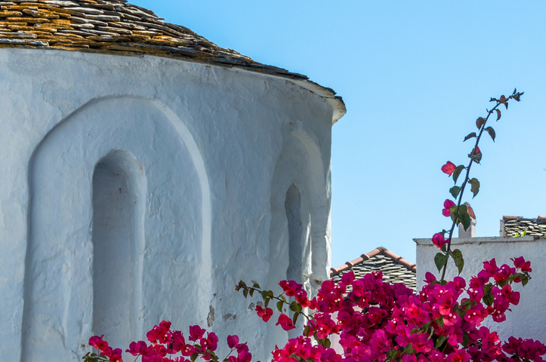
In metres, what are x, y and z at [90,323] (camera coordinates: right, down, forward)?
(-1.57, 1.23, 10.13)

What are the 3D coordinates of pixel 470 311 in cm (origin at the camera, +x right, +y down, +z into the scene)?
(72, 48, 438)

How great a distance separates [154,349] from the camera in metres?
5.20

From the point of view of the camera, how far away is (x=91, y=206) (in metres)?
10.3

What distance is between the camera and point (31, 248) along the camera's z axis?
10.1 m

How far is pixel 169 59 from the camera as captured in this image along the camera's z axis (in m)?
10.7

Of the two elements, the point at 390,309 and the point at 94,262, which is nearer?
the point at 390,309

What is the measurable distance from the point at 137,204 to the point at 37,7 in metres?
2.33

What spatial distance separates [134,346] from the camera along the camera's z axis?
5.25m

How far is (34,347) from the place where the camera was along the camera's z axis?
10046 mm

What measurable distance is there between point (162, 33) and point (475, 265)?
22.9 feet

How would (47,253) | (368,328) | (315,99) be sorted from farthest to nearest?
(315,99) → (47,253) → (368,328)

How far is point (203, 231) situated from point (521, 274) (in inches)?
253

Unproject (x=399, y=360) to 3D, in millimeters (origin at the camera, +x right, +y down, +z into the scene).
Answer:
(452, 644, 4278)

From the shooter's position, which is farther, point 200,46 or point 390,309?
point 200,46

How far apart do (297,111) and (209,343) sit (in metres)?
6.66

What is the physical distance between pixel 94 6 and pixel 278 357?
8.18 meters

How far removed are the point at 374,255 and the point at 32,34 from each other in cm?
1450

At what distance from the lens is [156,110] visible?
1071 centimetres

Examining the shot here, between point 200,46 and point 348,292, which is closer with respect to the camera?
point 348,292

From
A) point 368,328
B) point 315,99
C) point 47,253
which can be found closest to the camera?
point 368,328

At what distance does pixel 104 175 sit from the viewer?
35.3 feet

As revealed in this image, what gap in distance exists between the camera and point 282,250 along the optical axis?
37.5 feet
